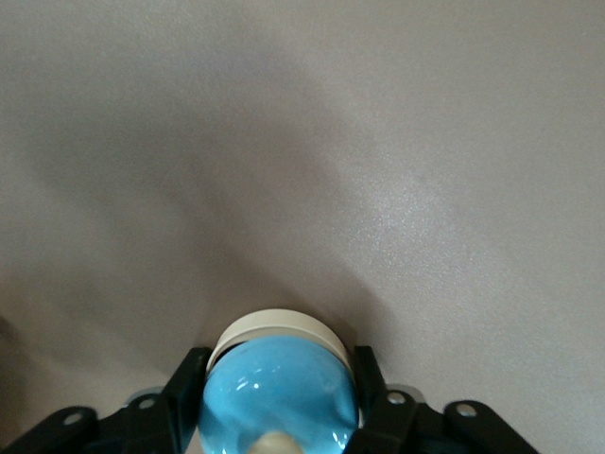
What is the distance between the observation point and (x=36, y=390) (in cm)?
15.1

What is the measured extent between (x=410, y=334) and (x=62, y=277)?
14.3cm

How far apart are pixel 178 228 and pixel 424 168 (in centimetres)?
9.8

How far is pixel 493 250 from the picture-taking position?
148 mm

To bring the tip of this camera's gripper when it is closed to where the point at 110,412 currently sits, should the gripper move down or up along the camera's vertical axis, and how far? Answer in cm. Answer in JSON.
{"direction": "down", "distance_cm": 1.9}

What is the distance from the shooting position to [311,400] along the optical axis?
0.12 m

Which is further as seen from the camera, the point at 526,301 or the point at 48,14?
the point at 526,301

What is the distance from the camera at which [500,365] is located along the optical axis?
0.16 metres

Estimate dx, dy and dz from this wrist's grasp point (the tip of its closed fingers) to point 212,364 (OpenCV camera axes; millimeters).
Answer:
(-24, -9, -27)

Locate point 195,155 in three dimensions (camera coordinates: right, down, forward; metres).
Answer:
(-0.041, -0.027, 0.137)

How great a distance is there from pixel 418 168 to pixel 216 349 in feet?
0.34

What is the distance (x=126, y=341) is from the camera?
149 mm

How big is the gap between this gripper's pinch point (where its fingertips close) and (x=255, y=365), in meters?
0.04

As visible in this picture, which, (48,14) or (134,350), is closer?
(48,14)

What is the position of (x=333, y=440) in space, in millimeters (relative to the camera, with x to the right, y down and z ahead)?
(9, 69, 119)

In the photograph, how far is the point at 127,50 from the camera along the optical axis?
130 millimetres

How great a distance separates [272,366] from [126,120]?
0.10m

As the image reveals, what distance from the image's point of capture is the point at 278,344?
129 millimetres

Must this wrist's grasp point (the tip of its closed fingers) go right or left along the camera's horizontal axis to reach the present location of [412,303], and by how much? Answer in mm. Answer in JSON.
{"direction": "right", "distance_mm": 55}

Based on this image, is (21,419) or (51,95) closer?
(51,95)

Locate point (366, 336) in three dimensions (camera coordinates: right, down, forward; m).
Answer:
(0.026, 0.045, 0.152)

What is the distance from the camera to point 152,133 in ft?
0.44

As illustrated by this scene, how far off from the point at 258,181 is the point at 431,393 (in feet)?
0.39

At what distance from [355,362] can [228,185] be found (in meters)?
0.09

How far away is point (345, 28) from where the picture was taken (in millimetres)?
131
